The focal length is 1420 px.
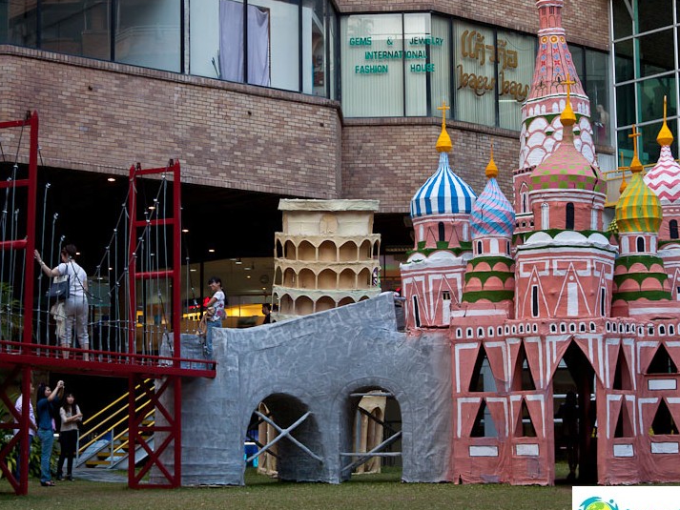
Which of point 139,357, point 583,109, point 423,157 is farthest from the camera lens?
point 423,157

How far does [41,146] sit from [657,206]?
51.3 feet

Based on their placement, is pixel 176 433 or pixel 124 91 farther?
pixel 124 91

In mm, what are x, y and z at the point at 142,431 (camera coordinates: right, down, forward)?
(-4008, 3582, 28718)

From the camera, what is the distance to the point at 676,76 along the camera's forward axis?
4961 cm

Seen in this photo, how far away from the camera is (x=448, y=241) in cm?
3295

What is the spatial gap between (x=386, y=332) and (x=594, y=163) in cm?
595

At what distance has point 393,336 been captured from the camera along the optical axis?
31.6 m

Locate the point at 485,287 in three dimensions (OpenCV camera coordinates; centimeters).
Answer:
(312, 69, 3040)

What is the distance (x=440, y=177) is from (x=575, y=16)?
18044 mm

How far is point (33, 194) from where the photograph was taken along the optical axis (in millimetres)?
24880

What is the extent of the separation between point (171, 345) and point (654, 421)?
11.7 meters

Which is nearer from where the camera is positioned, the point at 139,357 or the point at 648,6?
the point at 139,357

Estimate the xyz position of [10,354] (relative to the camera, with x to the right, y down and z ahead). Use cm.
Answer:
(-574, 173, 2462)

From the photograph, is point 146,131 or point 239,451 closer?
point 239,451

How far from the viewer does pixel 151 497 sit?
25385 mm

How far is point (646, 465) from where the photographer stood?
29.6 metres

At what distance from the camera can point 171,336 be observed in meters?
30.1

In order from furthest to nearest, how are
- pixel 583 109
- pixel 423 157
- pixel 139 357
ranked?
1. pixel 423 157
2. pixel 583 109
3. pixel 139 357

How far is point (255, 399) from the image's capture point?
30.3 meters

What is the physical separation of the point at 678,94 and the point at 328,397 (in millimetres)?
23575

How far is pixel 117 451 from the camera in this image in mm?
36191

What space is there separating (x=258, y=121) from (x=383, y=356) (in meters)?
11.6
